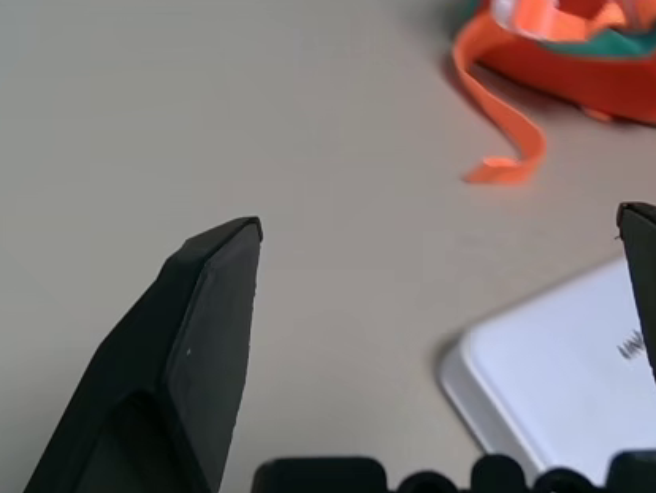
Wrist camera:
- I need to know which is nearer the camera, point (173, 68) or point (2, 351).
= point (2, 351)
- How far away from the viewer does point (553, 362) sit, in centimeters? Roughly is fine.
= 27
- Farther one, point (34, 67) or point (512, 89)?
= point (512, 89)
